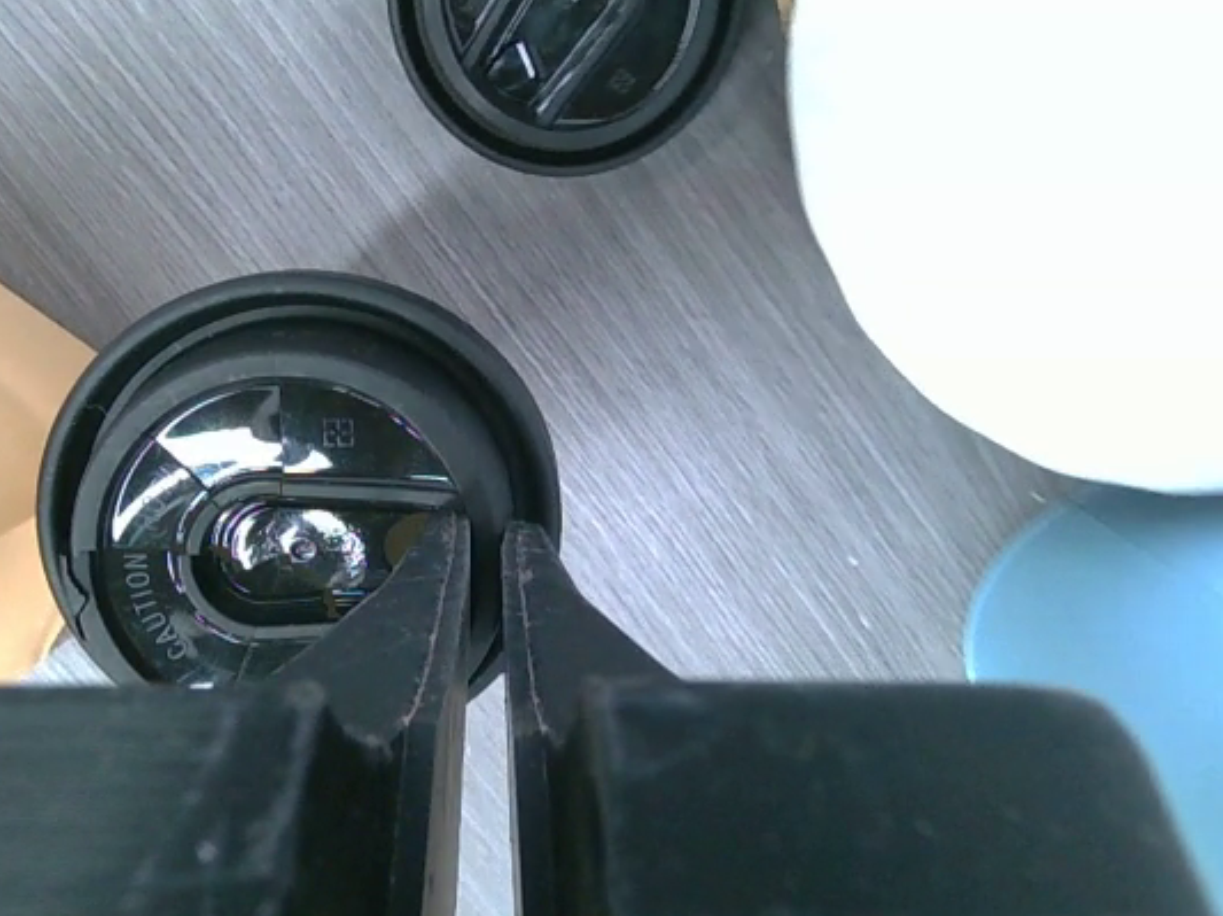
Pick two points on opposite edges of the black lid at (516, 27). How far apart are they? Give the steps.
Real size ~ 8.4 cm
Edges: (395, 27), (735, 27)
Size in the image = 735 - 395 = 340 px
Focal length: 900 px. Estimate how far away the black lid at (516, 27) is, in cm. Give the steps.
Depth = focal length * real size / size in the image = 900 * 8.4 / 340 = 22.2 cm
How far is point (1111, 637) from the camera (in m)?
0.225
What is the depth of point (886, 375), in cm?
26.8
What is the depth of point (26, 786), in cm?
3.2
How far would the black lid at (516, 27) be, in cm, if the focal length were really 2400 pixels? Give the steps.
Depth = focal length * real size / size in the image = 2400 * 8.4 / 340 = 59.3 cm
